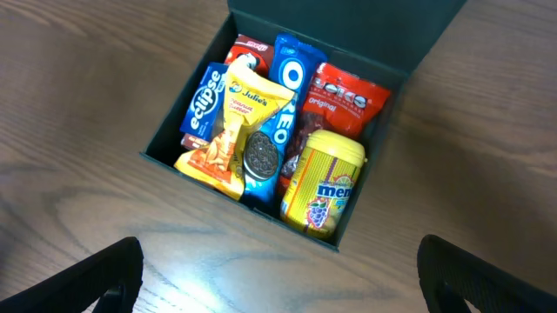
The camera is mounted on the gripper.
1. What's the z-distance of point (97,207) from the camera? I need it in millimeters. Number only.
326
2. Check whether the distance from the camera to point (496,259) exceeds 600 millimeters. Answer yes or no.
No.
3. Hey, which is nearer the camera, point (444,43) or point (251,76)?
point (251,76)
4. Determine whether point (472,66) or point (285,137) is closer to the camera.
point (285,137)
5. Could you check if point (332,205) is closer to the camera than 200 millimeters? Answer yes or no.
No.
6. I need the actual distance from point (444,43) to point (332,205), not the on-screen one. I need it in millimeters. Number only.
293
